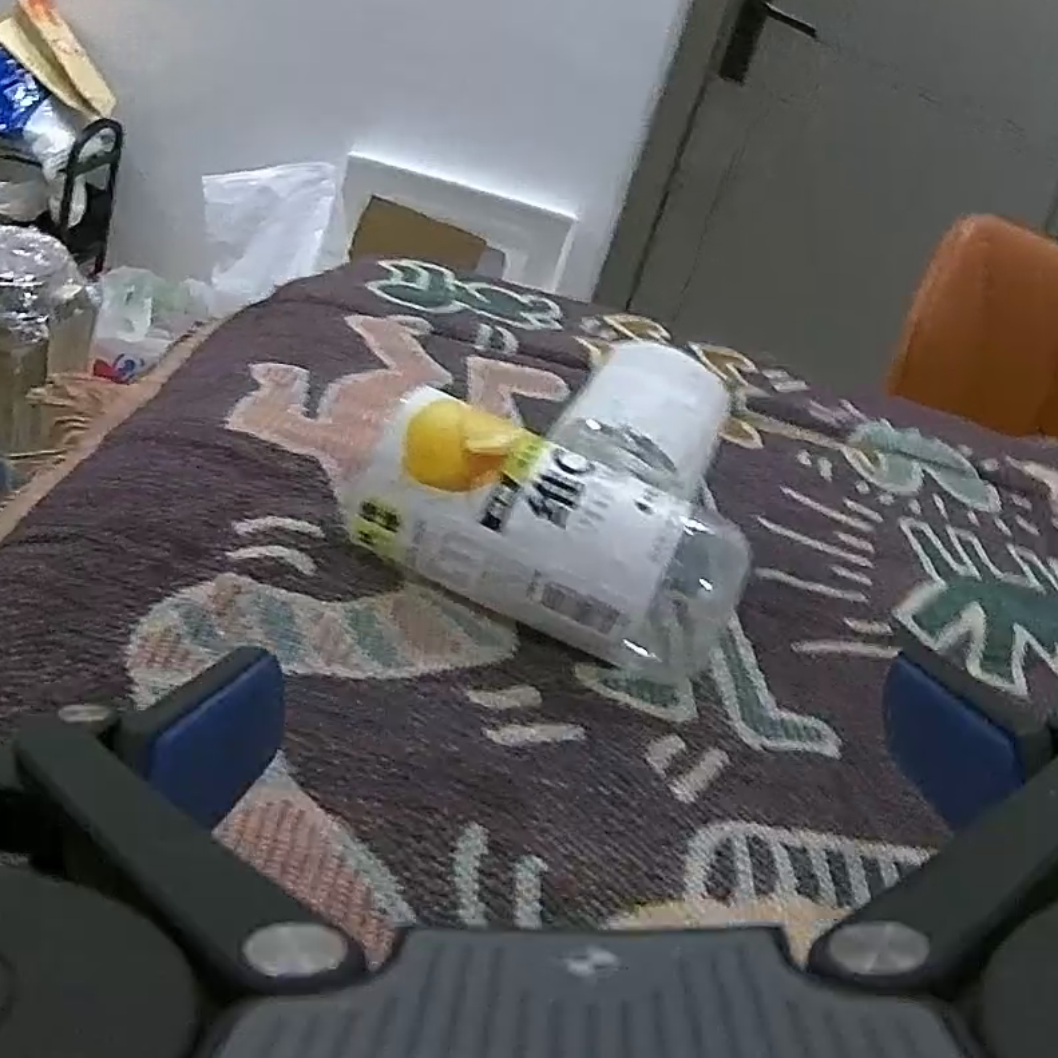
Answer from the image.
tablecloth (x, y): (359, 733)
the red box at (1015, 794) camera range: not in frame
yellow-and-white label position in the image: (546, 533)
